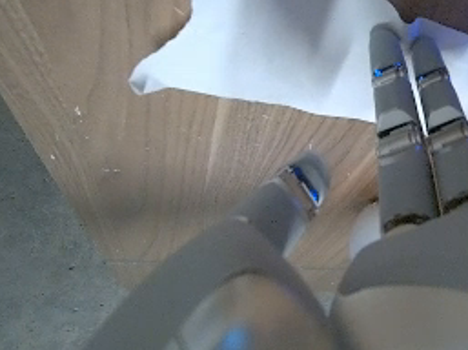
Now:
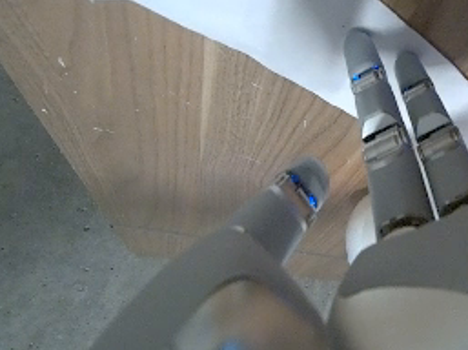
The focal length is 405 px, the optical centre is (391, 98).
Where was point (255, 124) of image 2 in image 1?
[262, 151]
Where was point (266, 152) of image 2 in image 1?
[271, 175]
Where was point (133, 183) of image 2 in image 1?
[134, 217]
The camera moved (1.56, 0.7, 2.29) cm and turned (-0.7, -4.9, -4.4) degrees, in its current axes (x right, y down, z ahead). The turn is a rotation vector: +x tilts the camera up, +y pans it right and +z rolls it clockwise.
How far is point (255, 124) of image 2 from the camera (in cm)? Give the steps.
Match in image 1: (262, 151)
Lens distortion: small
With the camera's turn undone = (262, 151) rotated by (0.7, 4.9, 4.4) degrees = (296, 136)
Disparity in x = 296 - 255 = 41 px
Pixels from centre = 296 - 391 = -95 px
Depth = (focal length * move right - pixels from centre * move ahead) / disparity = (405 * 1.56 - (-95) * 2.29) / 41 = (631.8 - (-217.55)) / 41 = 849.35 / 41 = 20.7 cm
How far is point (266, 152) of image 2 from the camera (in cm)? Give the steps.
Match in image 1: (271, 175)
Lens distortion: small, but non-square pixels can throw off triangulation
Depth by eye: about 22.5 cm
